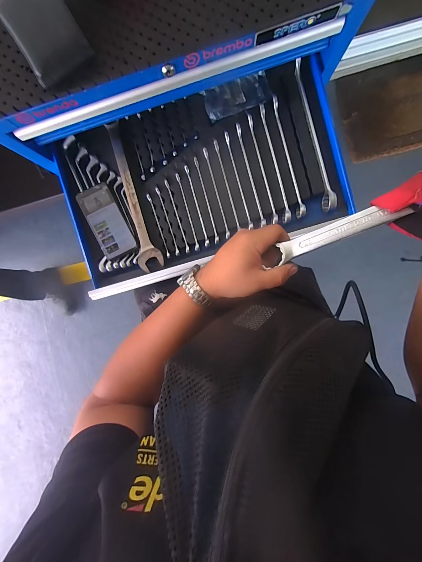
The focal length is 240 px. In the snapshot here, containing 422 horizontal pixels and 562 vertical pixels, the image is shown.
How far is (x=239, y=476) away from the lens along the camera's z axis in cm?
13.7

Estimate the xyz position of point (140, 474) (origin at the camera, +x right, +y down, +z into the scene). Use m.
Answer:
(-0.056, 0.153, 0.187)

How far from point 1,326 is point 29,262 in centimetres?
49.0

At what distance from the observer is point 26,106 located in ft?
1.206

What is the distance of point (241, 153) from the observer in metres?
0.506

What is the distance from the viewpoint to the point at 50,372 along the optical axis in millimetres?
1535

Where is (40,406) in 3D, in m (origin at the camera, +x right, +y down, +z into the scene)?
(-1.135, 0.840, 1.570)

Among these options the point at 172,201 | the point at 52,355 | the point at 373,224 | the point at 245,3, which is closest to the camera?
the point at 373,224

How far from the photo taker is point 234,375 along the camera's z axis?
0.183 m

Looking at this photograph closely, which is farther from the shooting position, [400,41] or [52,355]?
[52,355]

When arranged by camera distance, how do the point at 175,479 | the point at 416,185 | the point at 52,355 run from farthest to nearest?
1. the point at 52,355
2. the point at 416,185
3. the point at 175,479

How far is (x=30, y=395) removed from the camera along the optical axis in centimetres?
153.1

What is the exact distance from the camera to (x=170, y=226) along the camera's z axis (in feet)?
1.736

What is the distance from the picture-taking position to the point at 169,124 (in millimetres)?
515

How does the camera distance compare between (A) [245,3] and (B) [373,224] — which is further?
(A) [245,3]

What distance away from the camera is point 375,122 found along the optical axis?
1.236 m

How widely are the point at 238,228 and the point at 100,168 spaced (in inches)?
13.03

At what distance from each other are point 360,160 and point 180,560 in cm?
158.9

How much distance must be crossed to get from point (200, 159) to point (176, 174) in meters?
0.061

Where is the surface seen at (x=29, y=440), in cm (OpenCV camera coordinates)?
(-126.5, 111.0, 163.4)

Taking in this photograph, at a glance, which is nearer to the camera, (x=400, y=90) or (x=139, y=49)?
(x=139, y=49)

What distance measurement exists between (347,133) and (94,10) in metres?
1.342

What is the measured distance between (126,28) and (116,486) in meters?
0.559
